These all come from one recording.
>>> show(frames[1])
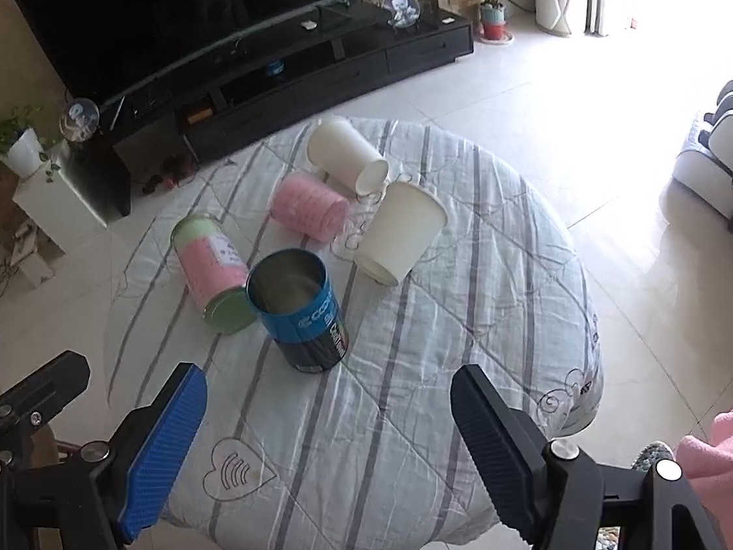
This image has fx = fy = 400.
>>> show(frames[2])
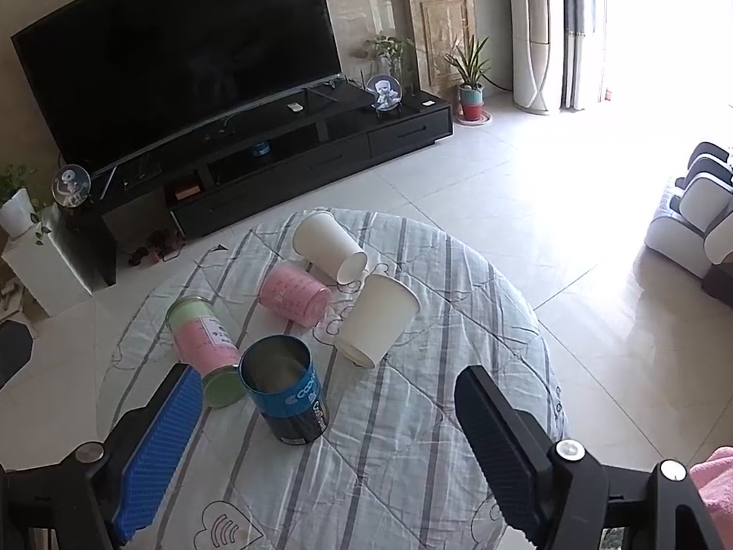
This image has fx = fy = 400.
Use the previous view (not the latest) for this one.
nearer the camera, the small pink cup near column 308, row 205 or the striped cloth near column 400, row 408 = the striped cloth
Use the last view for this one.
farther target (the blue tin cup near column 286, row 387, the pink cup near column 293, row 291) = the pink cup
